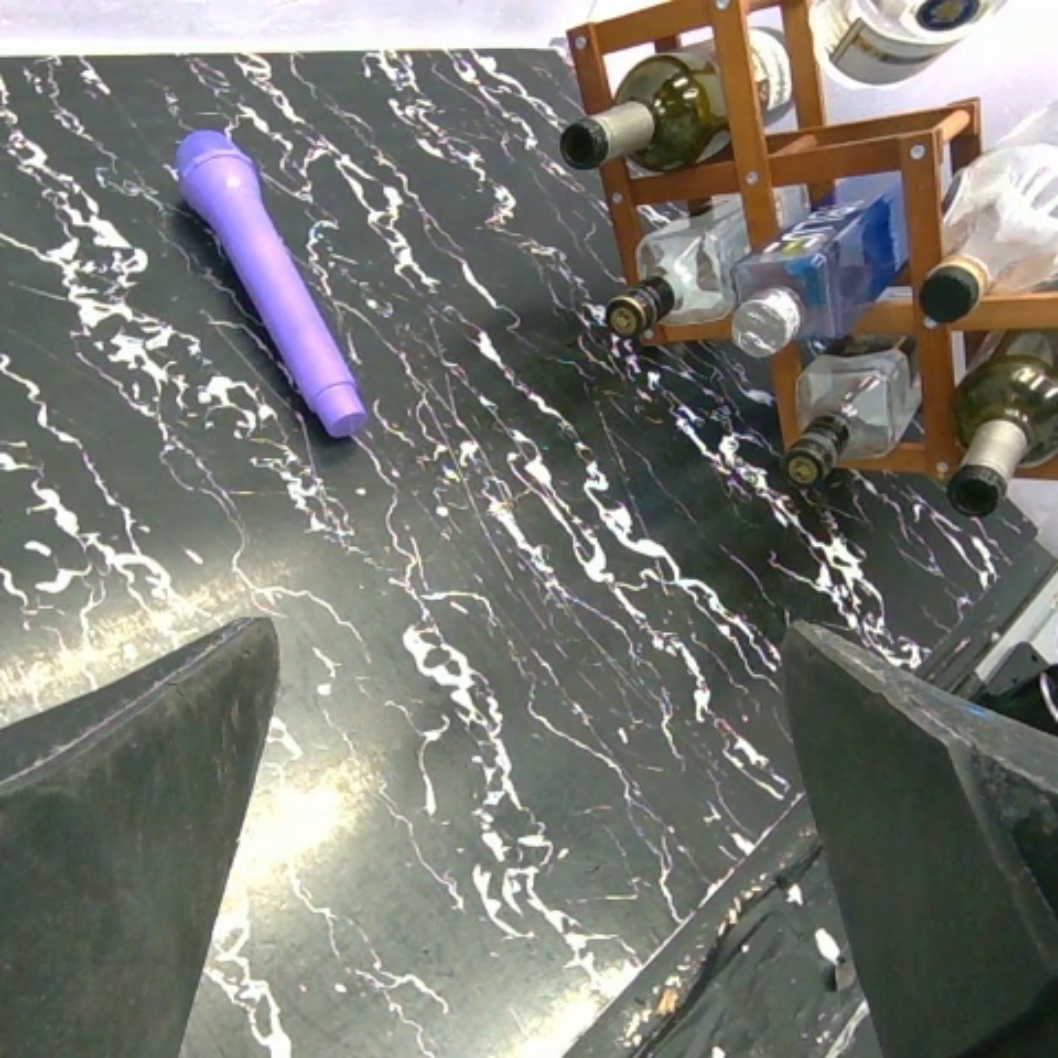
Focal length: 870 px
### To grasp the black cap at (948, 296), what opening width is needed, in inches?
1.1 inches

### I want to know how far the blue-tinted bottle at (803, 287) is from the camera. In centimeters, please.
49.9 centimeters

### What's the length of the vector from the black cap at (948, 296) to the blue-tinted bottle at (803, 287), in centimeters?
8.0 centimeters

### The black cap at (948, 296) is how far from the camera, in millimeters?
452 millimeters

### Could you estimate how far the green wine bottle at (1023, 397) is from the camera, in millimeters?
516 millimeters

